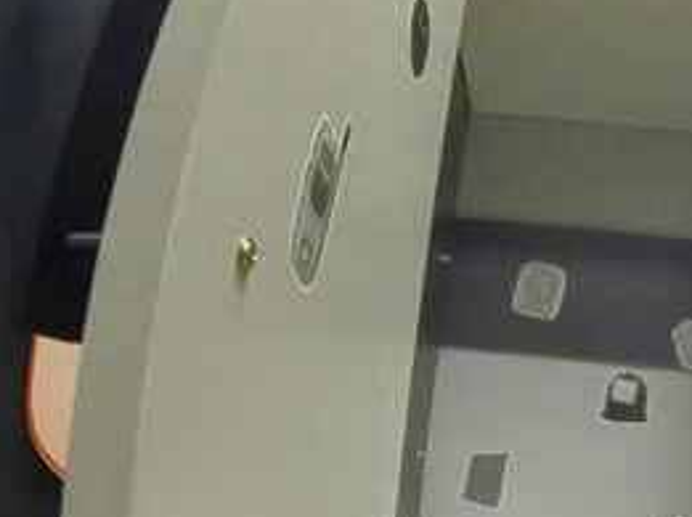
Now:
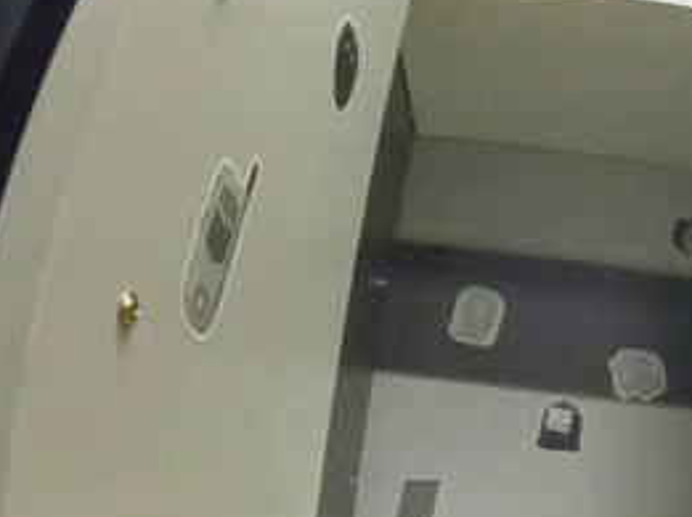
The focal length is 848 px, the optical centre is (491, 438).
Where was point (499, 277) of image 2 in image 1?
[561, 251]
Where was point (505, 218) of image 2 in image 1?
[563, 193]
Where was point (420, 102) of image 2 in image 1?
[475, 80]
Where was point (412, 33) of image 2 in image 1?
[472, 9]
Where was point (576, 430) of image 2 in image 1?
[642, 402]
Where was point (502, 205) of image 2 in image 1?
[560, 180]
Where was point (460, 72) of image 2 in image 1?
[515, 50]
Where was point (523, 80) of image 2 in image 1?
[580, 54]
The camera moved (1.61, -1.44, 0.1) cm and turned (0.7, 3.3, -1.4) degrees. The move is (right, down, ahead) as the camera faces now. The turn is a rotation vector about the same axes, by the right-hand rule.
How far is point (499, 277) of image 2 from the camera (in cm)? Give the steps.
In image 1: (561, 251)
Lens distortion: too large to triangulate
Estimated depth ~ 64.7 cm
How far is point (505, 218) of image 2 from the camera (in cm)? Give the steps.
In image 1: (563, 193)
Lens distortion: too large to triangulate
Estimated depth ~ 64.6 cm
